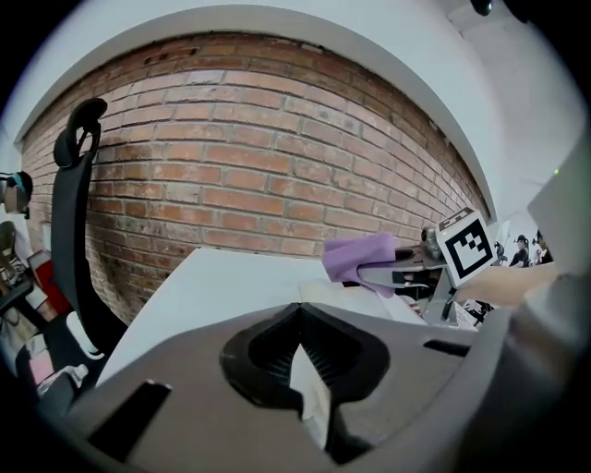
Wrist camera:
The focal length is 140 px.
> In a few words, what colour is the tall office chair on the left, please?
It is black.
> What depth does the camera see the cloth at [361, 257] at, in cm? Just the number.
20.8
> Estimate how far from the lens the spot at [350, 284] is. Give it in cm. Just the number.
24.2
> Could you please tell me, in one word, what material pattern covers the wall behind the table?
Brick
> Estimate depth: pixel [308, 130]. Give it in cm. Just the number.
33.6
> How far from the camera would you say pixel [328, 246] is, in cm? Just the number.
23.4
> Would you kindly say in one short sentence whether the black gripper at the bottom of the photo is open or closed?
The gripper's black fingers look closed, or nearly so, around a piece of white material.
